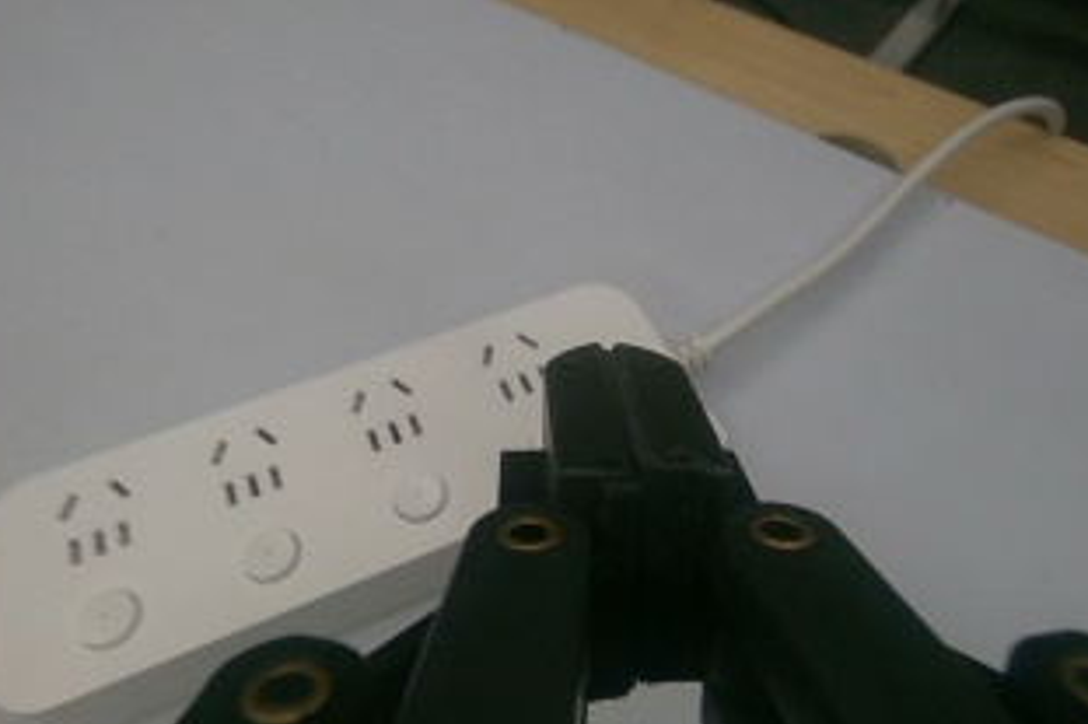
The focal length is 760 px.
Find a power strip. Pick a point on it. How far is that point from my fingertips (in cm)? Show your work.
Where the fingertips would meet: pixel (584, 404), depth: about 11.2 cm
Power strip: pixel (264, 526), depth: about 21.2 cm
Ahead = object depth - fingertip depth = 21.2 - 11.2 = 10.0 cm
Right of the fingertips: about -8.1 cm
Down from the fingertips: about 4.0 cm
Straight-line distance = sqrt(ahead^2 + right^2 + down^2) = sqrt(10.0^2 + (-8.1)^2 + 4.0^2) = 13.5 cm
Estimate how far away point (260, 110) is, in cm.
36.0
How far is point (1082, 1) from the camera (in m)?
1.630
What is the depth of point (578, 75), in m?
0.378
